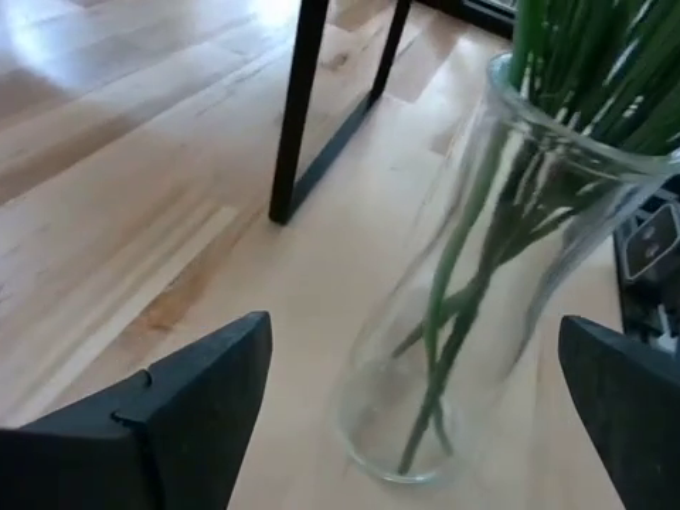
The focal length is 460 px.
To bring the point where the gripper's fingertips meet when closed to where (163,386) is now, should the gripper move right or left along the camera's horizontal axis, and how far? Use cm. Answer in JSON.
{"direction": "left", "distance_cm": 4.6}

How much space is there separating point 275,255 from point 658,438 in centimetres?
19.3

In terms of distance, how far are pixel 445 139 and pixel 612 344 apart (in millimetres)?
312

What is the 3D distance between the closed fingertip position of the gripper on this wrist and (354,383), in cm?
9.8

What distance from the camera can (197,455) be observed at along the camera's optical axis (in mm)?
74

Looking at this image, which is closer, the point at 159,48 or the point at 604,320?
the point at 604,320

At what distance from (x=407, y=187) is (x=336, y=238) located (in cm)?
7.8

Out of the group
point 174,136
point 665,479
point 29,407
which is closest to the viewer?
point 665,479

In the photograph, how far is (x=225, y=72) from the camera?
36.3 centimetres

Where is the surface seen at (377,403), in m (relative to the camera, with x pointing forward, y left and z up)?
(0.195, -0.016, -0.063)

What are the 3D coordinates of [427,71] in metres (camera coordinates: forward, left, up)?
(0.463, -0.090, 0.187)

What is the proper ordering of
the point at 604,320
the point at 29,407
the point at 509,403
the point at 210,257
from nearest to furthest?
the point at 29,407 → the point at 509,403 → the point at 210,257 → the point at 604,320

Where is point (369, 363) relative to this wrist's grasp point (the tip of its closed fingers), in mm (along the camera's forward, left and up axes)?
(99, 6, -29)

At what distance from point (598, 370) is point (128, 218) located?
0.221 meters

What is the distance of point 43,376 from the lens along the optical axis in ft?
0.574

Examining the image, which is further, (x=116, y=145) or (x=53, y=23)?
(x=53, y=23)

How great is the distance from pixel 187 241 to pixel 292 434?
0.111m

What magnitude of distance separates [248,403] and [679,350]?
0.230m

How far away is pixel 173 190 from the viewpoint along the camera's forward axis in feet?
0.848

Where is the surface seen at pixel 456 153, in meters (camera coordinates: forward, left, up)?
(0.359, -0.093, 0.081)

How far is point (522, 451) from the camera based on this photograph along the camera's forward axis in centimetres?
19.1

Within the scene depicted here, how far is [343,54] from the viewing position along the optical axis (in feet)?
1.453

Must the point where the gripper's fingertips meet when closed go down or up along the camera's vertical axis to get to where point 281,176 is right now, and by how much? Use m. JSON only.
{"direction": "up", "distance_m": 0.060}

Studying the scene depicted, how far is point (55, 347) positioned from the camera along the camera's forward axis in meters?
0.184

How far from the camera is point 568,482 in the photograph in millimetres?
185

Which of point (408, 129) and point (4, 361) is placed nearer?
point (4, 361)

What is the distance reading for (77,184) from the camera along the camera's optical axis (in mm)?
246
